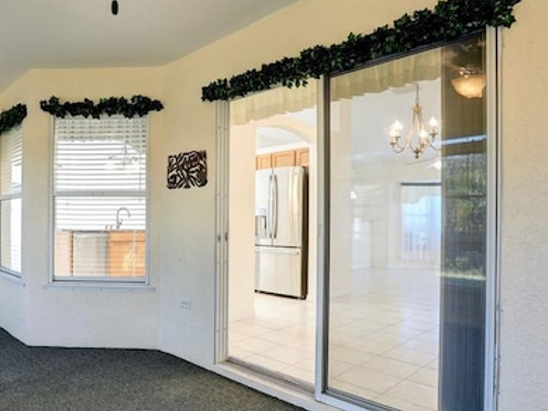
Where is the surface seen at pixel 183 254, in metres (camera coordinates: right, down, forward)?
(-0.81, 0.43, 3.44)

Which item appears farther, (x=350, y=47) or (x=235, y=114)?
(x=235, y=114)

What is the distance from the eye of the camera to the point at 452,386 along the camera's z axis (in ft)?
7.37

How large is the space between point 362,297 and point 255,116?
1.96 m

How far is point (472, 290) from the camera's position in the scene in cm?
220

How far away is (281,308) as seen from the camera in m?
5.42

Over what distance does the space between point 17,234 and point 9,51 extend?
6.03 ft

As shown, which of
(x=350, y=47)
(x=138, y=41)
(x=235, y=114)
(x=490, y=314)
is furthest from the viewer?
(x=235, y=114)

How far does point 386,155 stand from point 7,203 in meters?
4.00

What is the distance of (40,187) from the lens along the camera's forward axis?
356 cm

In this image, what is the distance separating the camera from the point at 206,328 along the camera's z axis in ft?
10.6

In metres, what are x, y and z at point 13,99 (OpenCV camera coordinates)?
(-2.78, -1.14, 3.91)

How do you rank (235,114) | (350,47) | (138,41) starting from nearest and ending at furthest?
1. (350,47)
2. (138,41)
3. (235,114)

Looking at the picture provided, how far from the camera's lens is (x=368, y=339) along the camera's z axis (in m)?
2.68

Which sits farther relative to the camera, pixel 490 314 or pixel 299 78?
pixel 299 78

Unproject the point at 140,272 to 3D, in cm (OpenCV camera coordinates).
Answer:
(-130, 65, 367)

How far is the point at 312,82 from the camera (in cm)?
358

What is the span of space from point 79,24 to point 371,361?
3104mm

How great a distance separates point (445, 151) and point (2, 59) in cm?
366

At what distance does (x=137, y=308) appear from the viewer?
3582 millimetres

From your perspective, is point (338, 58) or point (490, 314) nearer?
point (490, 314)

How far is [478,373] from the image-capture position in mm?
2156

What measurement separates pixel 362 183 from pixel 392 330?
95cm
